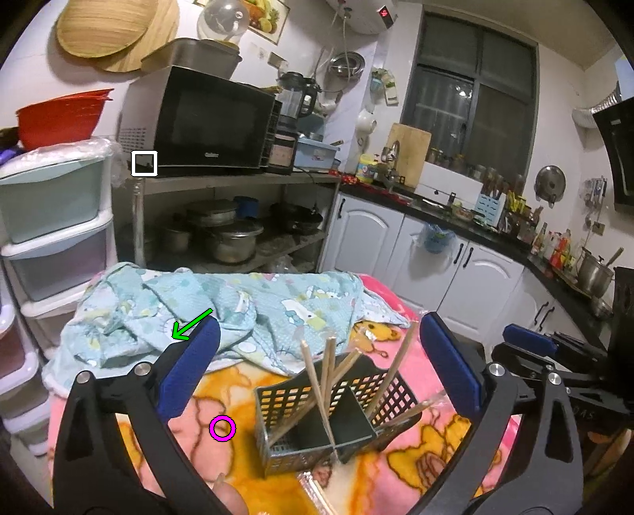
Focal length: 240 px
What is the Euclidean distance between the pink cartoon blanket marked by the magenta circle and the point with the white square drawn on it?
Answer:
0.59 meters.
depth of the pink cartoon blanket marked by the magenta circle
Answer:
0.24 meters.
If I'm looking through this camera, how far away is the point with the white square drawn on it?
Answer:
0.47 meters.
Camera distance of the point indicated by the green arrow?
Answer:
0.34 meters.
